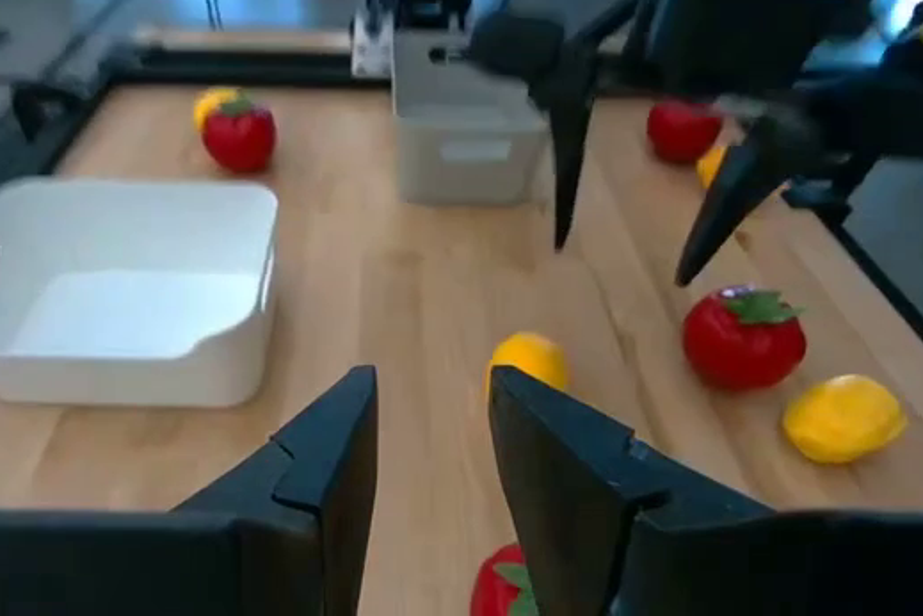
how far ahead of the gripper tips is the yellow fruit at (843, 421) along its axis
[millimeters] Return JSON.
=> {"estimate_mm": 190}
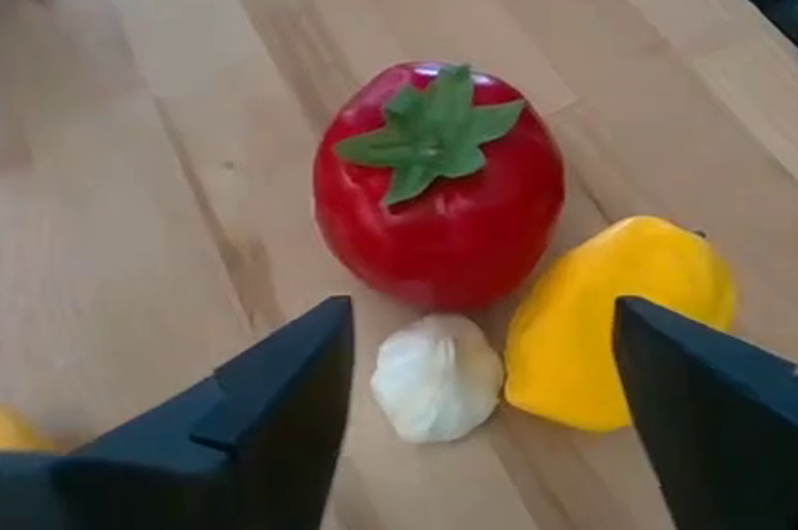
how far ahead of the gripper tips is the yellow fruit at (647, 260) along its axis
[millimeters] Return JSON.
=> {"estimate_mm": 46}
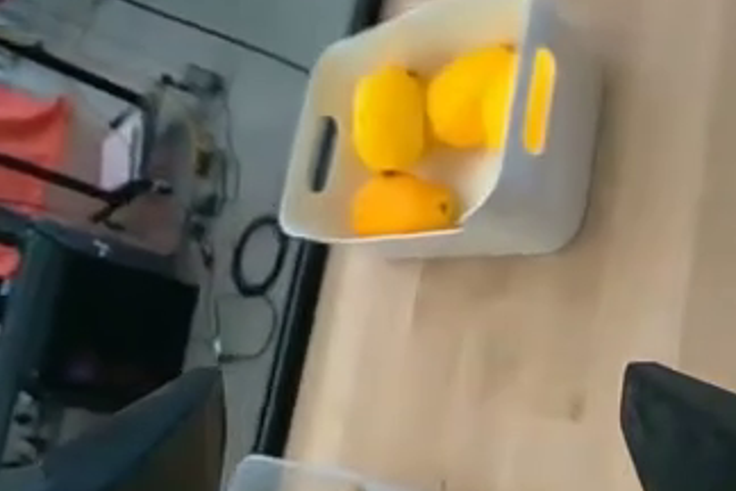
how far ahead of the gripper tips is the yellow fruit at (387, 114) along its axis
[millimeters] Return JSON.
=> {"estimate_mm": 366}
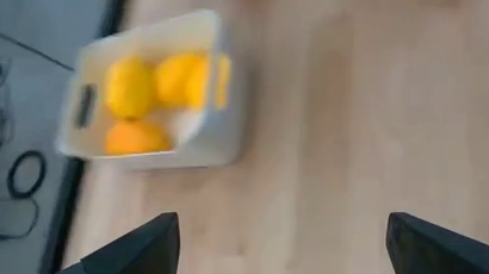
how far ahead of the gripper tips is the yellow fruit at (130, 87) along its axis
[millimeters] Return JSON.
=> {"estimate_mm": 314}
